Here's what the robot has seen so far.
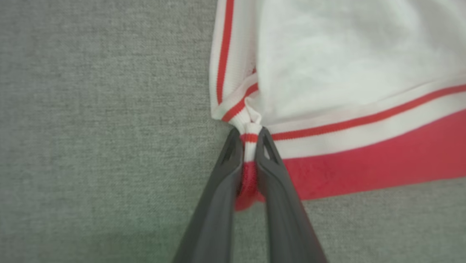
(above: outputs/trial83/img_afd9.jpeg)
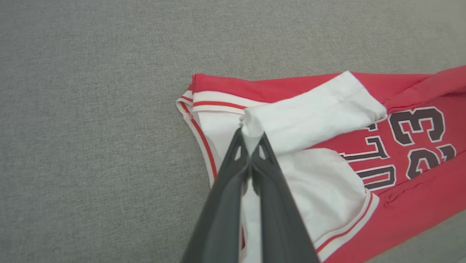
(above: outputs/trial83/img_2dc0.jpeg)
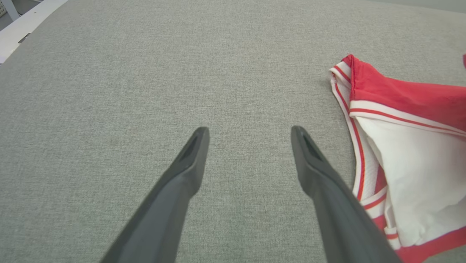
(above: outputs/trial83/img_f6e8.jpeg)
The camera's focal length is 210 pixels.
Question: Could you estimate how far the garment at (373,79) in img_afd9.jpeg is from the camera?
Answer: Roughly 0.094 m from the viewpoint.

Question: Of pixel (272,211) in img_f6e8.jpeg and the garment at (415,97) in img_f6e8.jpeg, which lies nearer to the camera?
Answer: Pixel (272,211) in img_f6e8.jpeg is nearer the lens.

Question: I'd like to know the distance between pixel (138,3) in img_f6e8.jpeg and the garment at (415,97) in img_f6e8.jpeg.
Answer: Just about 0.409 m.

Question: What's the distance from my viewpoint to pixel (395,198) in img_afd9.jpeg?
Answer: Maybe 0.097 m.

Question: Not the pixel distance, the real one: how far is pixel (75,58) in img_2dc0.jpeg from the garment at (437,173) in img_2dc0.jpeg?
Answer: It's about 0.397 m.

